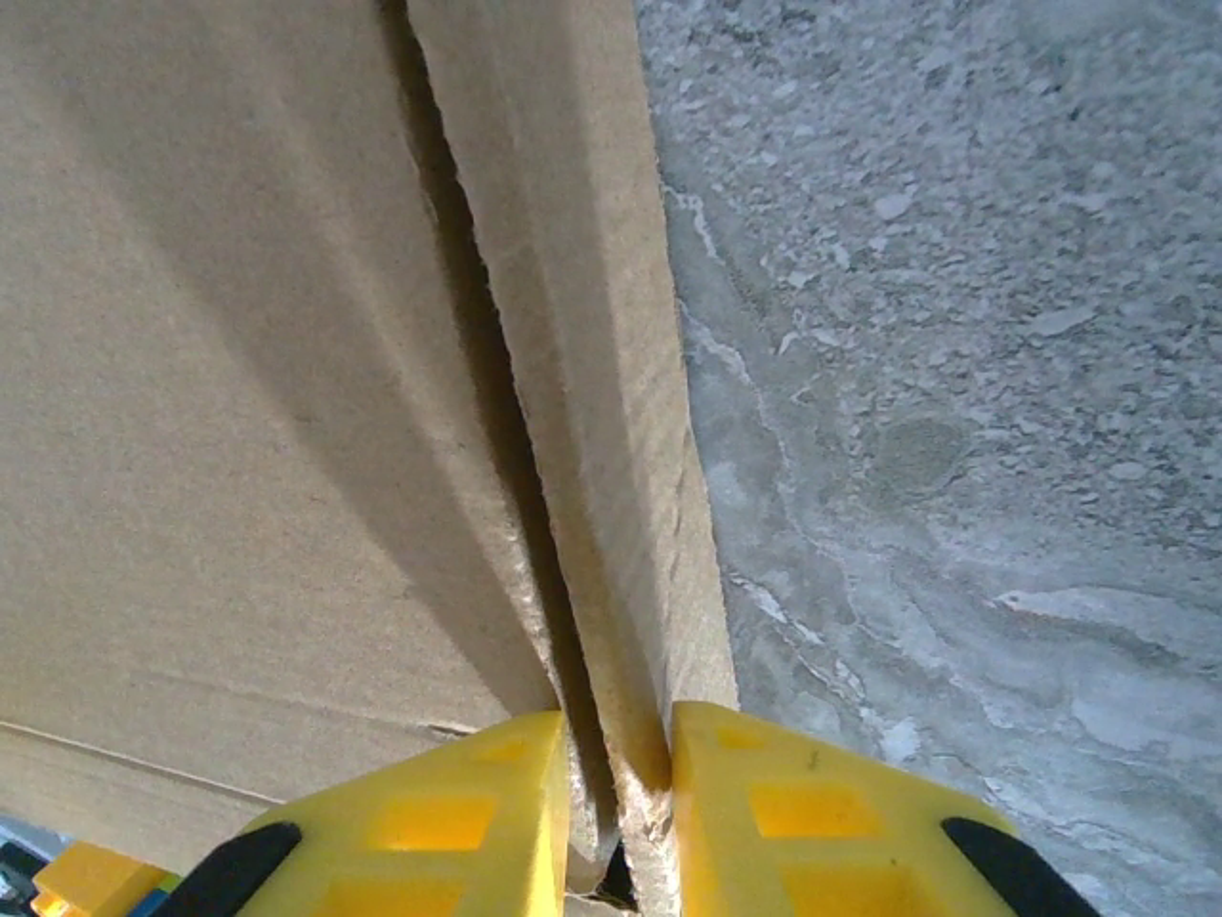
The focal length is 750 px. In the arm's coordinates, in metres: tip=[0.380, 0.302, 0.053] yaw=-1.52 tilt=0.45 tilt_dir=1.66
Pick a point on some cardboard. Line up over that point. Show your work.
Cardboard: at (281, 577)
Going straight down, the gripper lands at: (630, 728)
Gap right in the picture ≈ -0.066 m
Gap up in the picture ≈ 0.001 m
Picture right, in the arm's axes = (cos(yaw), sin(yaw)) = (cos(-1.52), sin(-1.52)) = (0.051, -0.999)
Picture up, in the arm's axes = (-sin(yaw), cos(yaw)) = (0.999, 0.051)
Move = gap right × picture right + gap up × picture up = -0.066 × (0.051, -0.999) + 0.001 × (0.999, 0.051) = (-0.002, 0.066) m
Goal = tip + move = (0.380, 0.302) + (-0.002, 0.066) = (0.378, 0.368) m
Distance to move = √((-0.002)² + 0.066²) = 0.066 m
Lined up before the move (within 0.02 m)? 0.066 ≥ 0.02, so no
